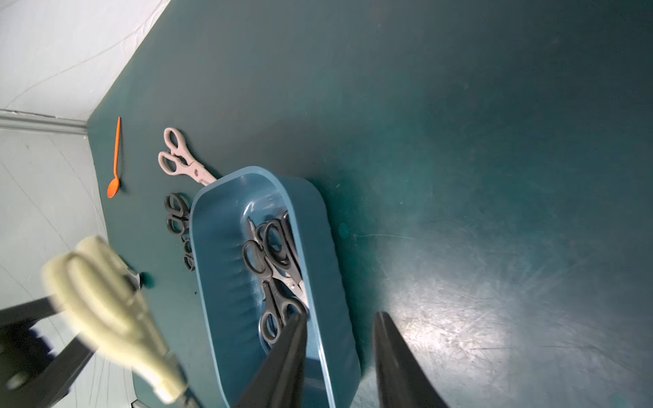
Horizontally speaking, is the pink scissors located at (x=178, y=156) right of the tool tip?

Nope.

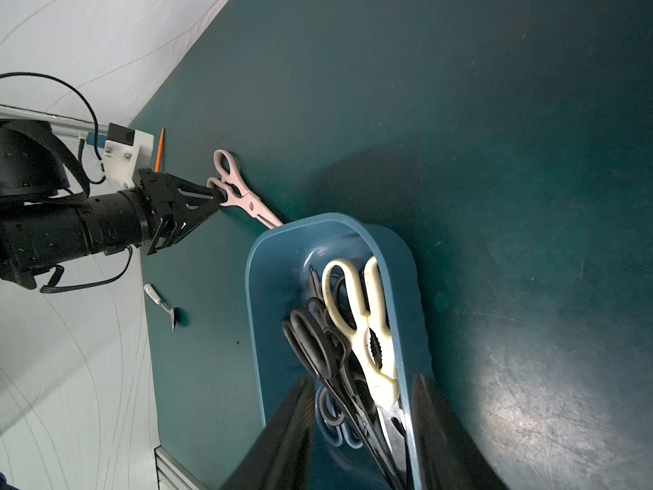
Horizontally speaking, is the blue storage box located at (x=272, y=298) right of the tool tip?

Nope.

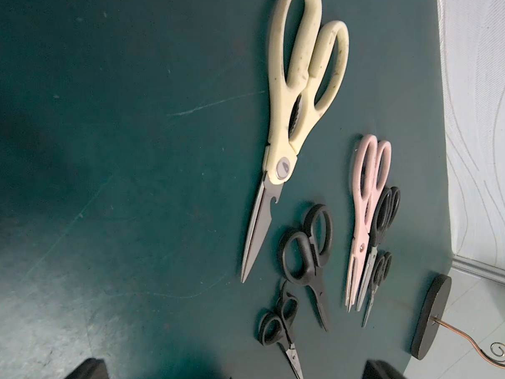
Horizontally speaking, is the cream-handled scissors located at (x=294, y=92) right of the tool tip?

Yep.

